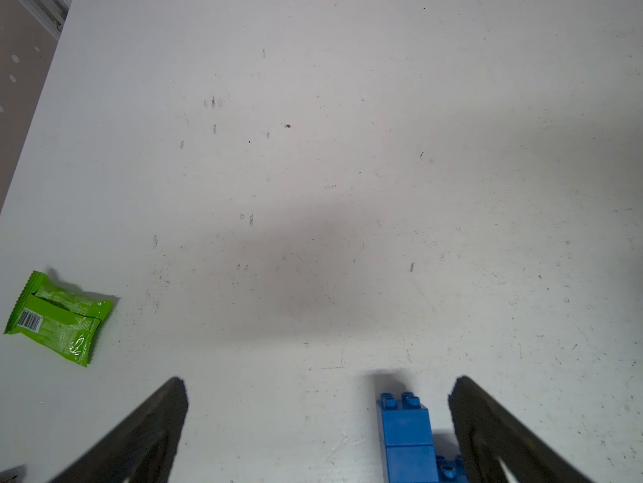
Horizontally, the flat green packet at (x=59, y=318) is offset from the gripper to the left.
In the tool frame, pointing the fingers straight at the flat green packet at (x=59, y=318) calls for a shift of 23 centimeters to the left and 8 centimeters down.
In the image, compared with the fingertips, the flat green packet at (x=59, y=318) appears higher.
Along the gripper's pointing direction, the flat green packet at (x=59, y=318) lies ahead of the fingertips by 12 centimeters.
